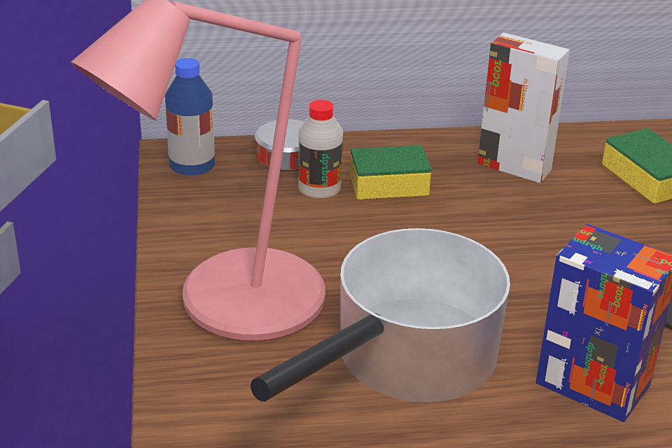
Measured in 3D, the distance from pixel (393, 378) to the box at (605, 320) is 21 centimetres.
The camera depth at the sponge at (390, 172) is 143 centimetres.
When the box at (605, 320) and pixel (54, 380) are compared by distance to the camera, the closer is the box at (605, 320).
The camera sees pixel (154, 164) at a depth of 151 centimetres.
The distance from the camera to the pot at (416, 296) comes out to 128 centimetres.
